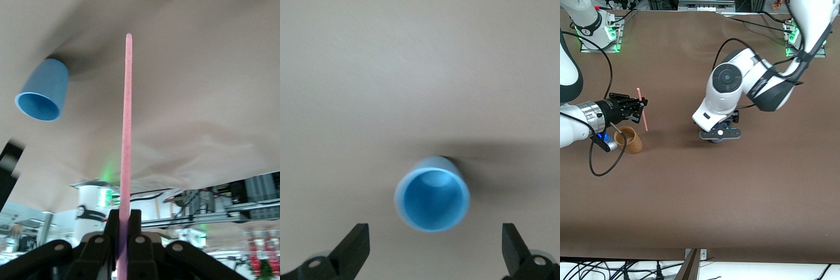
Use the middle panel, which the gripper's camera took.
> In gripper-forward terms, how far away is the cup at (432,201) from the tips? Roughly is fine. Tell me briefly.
It's 0.16 metres.
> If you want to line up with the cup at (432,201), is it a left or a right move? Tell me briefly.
Left, I think.
